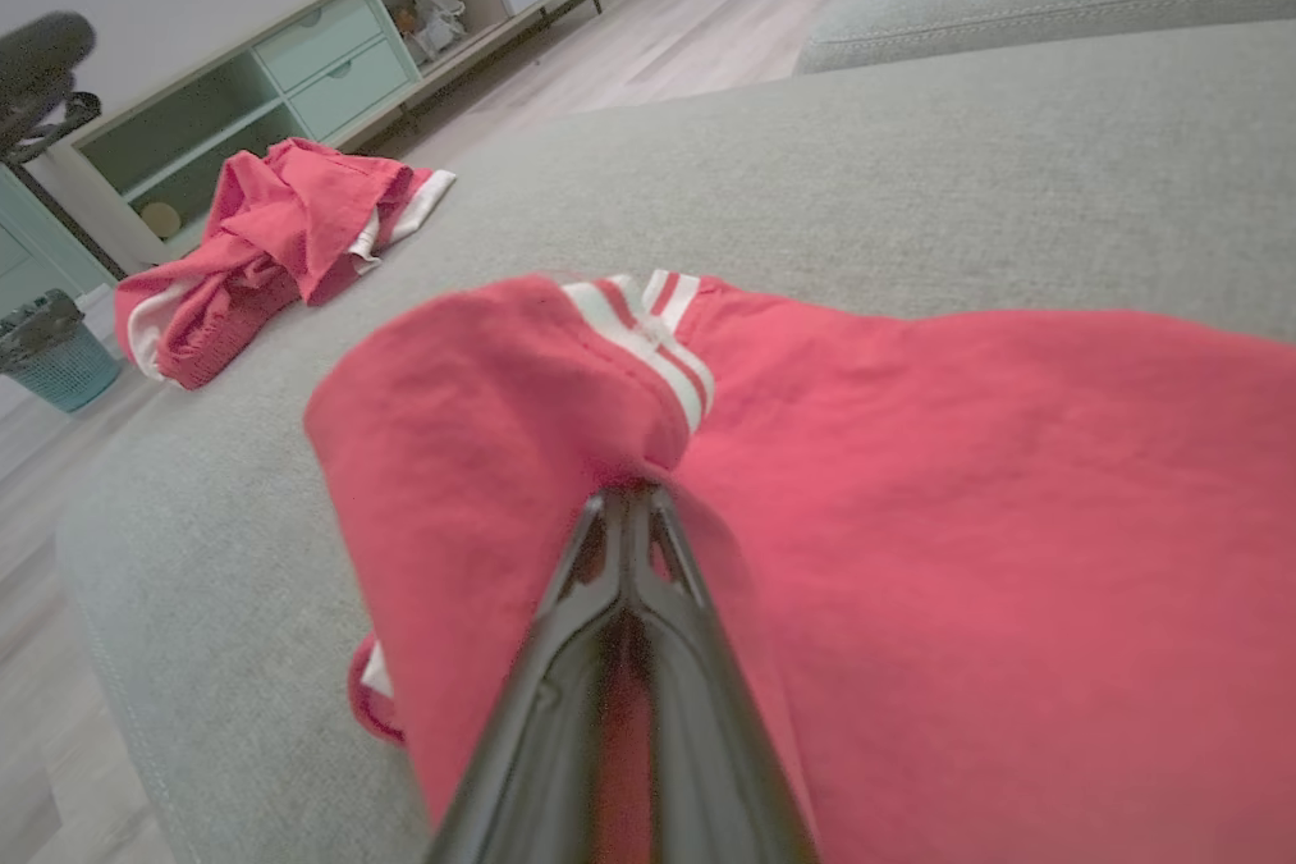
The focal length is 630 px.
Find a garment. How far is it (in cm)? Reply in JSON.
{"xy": [315, 206], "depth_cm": 37.4}
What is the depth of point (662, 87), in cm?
165.5
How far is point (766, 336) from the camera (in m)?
0.164
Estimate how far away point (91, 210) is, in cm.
162.3
